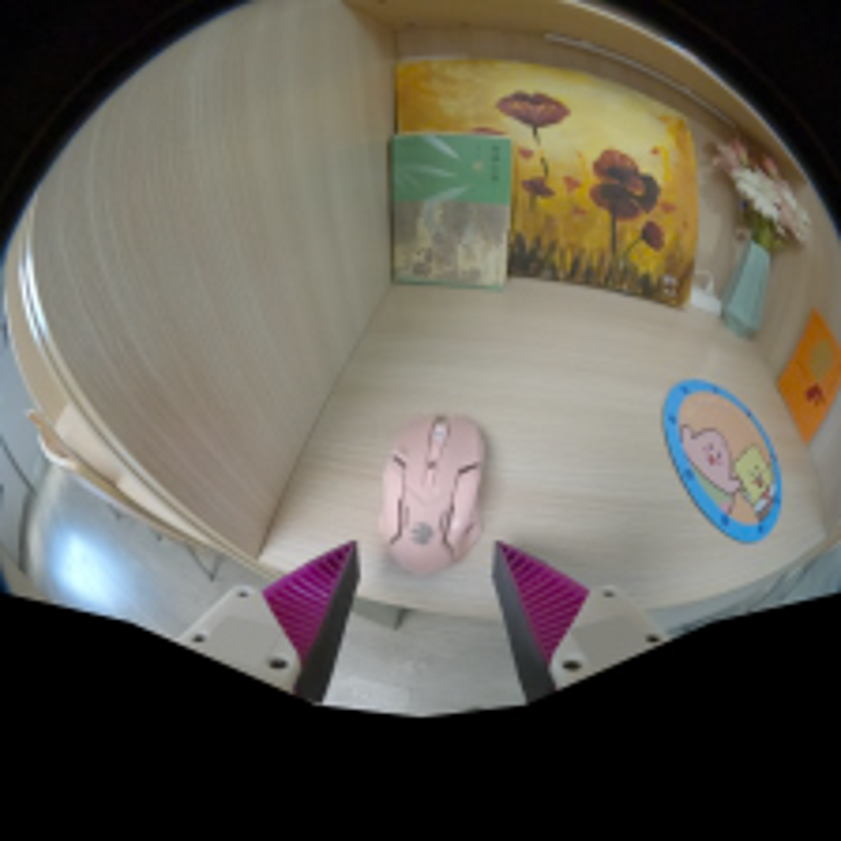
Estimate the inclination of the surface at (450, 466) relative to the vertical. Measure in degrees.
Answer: approx. 77 degrees
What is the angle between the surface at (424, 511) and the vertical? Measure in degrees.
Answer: approx. 73 degrees
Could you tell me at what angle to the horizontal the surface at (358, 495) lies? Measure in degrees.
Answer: approx. 0 degrees
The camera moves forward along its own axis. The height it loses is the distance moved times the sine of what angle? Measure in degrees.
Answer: approx. 49 degrees
